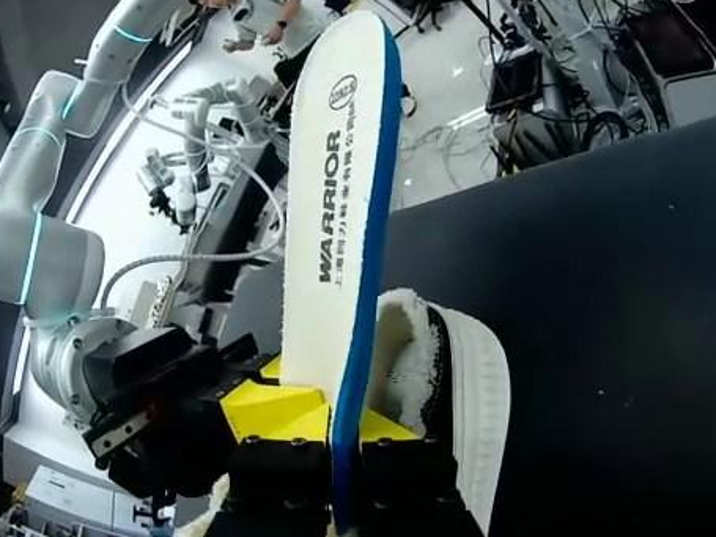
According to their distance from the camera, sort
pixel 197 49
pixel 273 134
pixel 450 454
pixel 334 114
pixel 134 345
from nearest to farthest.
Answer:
pixel 450 454 < pixel 334 114 < pixel 134 345 < pixel 273 134 < pixel 197 49

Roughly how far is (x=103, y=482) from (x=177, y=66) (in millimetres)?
6019

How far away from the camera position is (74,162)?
10.130 ft

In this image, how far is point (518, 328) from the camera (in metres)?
0.148

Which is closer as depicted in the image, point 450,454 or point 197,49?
point 450,454

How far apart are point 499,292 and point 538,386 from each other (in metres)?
0.057

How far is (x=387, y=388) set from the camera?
119 millimetres

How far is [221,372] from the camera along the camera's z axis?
0.584 feet

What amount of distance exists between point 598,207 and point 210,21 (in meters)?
6.505

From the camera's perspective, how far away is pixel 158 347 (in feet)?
0.560

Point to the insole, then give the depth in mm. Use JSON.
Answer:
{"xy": [329, 219], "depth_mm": 98}

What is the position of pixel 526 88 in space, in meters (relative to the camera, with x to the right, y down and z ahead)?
(0.486, -0.523, 0.771)

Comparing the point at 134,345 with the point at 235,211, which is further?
the point at 235,211

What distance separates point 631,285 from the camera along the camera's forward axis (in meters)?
0.107

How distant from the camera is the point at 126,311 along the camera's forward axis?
141.00 inches

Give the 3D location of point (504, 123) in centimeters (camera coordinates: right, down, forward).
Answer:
(43.2, -43.1, 85.0)

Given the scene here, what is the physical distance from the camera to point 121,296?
11.698ft

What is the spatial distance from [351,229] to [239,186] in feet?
4.510
